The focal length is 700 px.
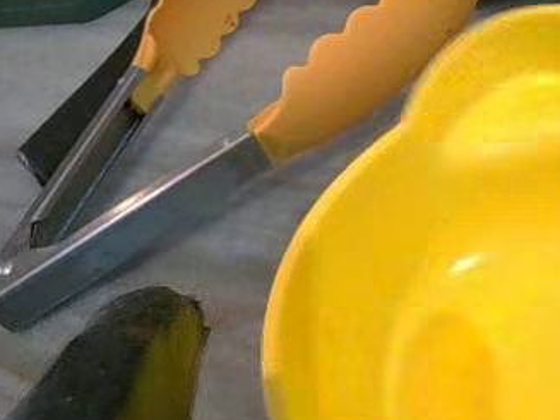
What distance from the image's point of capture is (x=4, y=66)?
0.345 meters

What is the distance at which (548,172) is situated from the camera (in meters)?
0.156

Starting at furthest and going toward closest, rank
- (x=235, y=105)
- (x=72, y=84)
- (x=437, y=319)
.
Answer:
(x=72, y=84) > (x=235, y=105) > (x=437, y=319)

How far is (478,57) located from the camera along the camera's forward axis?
15.2 centimetres

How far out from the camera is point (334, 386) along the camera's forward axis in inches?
5.52

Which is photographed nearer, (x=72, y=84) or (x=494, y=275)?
(x=494, y=275)

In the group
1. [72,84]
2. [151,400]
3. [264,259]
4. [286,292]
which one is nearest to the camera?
[151,400]

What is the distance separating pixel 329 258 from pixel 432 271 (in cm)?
3.1

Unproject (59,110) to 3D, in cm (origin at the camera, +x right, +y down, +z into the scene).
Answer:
(-8.3, -3.7, 27.3)

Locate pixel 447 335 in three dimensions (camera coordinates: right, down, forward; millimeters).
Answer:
(40, 30, 161)

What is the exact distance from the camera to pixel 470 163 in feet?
0.516

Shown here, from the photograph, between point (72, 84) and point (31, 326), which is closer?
point (31, 326)

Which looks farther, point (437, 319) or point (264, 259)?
point (264, 259)

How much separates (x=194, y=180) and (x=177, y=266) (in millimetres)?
27

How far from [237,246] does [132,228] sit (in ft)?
0.111

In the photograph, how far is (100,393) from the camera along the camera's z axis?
0.227 feet

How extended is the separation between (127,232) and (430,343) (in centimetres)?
10.6

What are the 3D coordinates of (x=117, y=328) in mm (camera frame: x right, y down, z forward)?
(-19, 14, 82)

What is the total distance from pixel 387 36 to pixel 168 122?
0.091 metres

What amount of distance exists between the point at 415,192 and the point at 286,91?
6.7 centimetres

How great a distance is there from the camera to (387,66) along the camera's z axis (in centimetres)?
21.5

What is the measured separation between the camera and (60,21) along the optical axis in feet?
1.149

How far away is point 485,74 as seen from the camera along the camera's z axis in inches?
6.05
